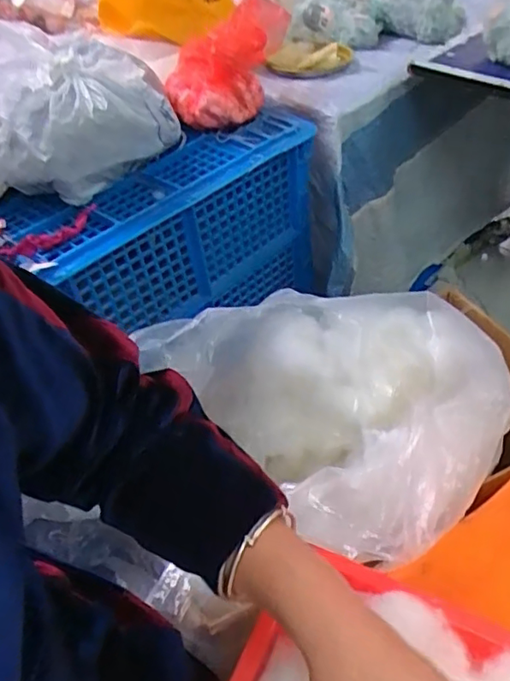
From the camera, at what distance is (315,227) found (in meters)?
0.869

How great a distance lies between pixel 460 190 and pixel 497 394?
877 millimetres

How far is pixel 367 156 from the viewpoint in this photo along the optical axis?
829 millimetres

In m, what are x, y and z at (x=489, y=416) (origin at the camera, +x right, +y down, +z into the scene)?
(0.224, 0.072, 0.536)

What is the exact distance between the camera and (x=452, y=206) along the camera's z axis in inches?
49.23

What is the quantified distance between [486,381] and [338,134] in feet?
1.294

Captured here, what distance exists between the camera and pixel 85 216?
0.639 m

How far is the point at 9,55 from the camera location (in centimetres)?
60.1

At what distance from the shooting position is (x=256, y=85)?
2.401 feet

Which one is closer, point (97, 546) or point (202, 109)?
point (97, 546)

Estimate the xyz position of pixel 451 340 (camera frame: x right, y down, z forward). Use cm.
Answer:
(24.0, 0.1, 68.8)

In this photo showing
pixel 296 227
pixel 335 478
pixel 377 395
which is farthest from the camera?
pixel 296 227

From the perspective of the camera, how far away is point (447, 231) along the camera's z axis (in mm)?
1201

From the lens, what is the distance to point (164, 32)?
0.846 metres

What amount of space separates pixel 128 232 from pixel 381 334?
12.20 inches

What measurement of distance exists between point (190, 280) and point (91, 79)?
0.246 meters

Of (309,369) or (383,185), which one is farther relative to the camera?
(383,185)

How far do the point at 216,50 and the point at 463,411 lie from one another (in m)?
0.510

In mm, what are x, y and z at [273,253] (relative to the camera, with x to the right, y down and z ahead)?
(27, -127, 830)

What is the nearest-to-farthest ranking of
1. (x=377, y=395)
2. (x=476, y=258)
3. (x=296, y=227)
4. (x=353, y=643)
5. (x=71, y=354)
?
(x=353, y=643)
(x=71, y=354)
(x=377, y=395)
(x=296, y=227)
(x=476, y=258)

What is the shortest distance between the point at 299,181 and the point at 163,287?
0.822 ft

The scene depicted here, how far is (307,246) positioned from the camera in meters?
0.880

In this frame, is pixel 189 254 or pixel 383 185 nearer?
pixel 189 254
